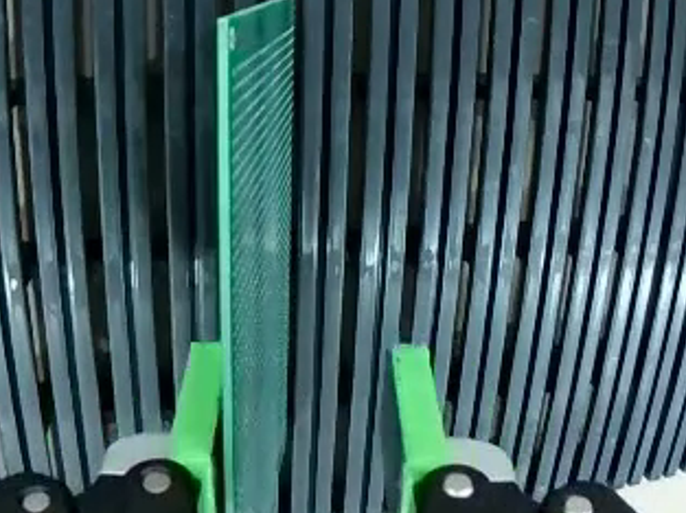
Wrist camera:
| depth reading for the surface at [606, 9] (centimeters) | 19 |
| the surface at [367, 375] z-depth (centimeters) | 21 |
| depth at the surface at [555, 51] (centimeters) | 19 |
